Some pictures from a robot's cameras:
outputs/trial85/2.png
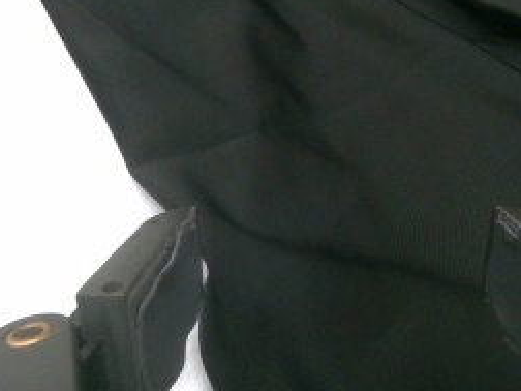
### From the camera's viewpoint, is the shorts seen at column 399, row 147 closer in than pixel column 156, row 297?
no

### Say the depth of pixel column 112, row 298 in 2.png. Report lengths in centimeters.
Maybe 6.7 centimeters.

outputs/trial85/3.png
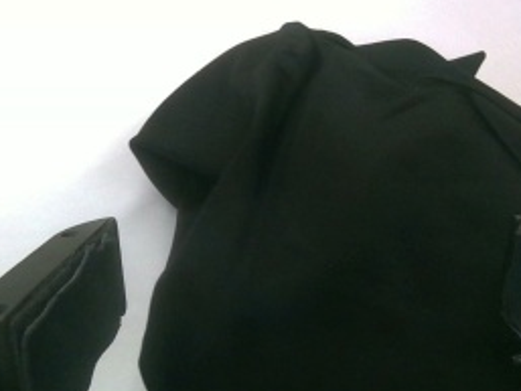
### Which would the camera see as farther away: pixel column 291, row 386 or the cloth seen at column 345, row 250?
The cloth seen at column 345, row 250 is more distant.

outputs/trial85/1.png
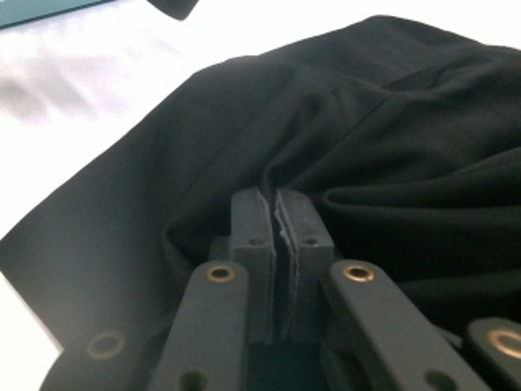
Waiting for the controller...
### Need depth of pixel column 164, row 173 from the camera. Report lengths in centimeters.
Roughly 15.2 centimeters from the viewpoint.

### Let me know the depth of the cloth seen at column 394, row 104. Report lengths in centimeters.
Around 15.9 centimeters.

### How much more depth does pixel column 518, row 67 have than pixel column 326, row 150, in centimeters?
Depth difference is 2.6 centimeters.

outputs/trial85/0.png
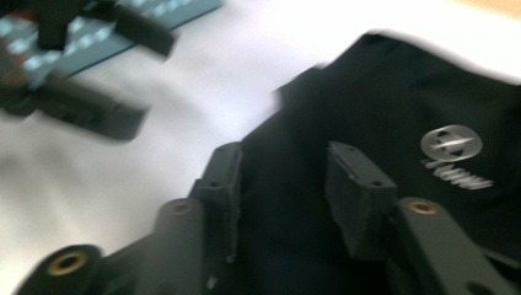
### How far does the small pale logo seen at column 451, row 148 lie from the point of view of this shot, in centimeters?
16.4 centimeters.

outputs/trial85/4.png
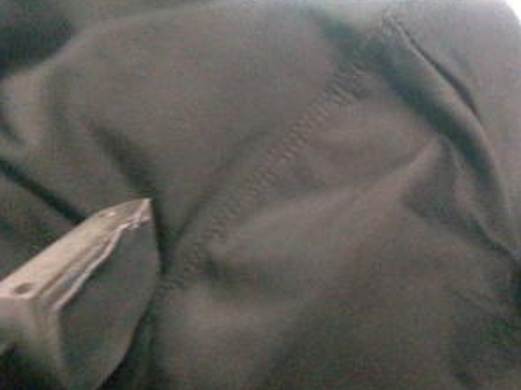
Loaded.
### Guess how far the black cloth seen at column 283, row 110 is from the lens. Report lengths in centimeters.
Approximately 10.8 centimeters.

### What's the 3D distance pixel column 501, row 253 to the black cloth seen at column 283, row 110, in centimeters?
About 6.8 centimeters.

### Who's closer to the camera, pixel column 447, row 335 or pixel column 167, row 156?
Pretty sure it's pixel column 447, row 335.

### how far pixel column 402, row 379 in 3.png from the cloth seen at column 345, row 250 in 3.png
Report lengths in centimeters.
Straight line: 4.7 centimeters.

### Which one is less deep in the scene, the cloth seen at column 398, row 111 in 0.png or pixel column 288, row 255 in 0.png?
Pixel column 288, row 255 in 0.png, by the look of it.

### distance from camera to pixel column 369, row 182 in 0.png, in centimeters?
Maybe 7.2 centimeters.

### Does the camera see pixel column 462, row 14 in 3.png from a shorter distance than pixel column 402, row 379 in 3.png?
no

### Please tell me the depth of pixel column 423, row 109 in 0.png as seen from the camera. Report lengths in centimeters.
18.3 centimeters, roughly.

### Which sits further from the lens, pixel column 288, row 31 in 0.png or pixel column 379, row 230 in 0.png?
I think pixel column 288, row 31 in 0.png.

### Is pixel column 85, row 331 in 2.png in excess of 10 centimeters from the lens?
no

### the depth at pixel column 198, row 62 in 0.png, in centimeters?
24.7 centimeters.

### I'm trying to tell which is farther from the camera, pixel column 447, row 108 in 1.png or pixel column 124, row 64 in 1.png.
I'd go with pixel column 124, row 64 in 1.png.

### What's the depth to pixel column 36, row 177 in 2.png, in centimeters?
Somewhere near 14.3 centimeters.

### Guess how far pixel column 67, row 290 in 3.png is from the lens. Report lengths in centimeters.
7.2 centimeters.

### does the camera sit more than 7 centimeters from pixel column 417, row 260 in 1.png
yes

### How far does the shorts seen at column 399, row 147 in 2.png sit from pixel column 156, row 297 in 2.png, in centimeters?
Around 11.4 centimeters, point to point.

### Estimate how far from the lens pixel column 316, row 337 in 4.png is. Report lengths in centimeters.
Close to 8.9 centimeters.

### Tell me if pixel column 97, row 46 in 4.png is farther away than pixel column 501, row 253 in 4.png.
yes

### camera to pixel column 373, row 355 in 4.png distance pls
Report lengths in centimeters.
Roughly 8.9 centimeters.

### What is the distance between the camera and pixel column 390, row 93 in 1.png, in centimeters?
Estimated at 17.0 centimeters.

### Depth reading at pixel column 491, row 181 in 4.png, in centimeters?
It's roughly 8.9 centimeters from the lens.

